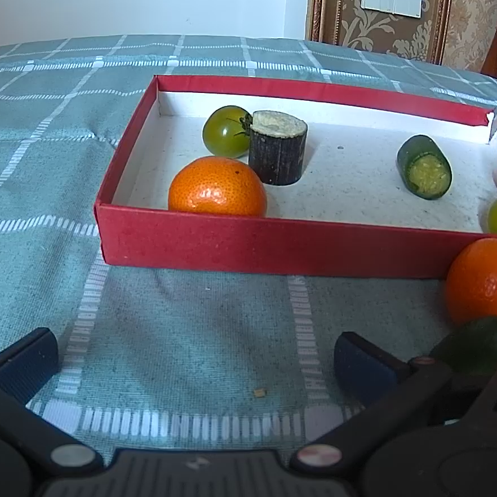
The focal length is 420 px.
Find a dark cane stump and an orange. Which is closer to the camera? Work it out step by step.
Dark cane stump: at (277, 146), depth ~ 22.4 cm
Orange: at (218, 187), depth ~ 17.1 cm
Compare the depths: 17.1 < 22.4
Closer to the camera: orange
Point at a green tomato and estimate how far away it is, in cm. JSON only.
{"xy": [226, 131], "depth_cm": 24.4}
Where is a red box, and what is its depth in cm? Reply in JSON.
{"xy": [321, 249], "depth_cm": 17.0}
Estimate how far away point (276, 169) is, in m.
0.234
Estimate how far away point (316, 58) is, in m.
0.497
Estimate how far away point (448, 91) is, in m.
0.448
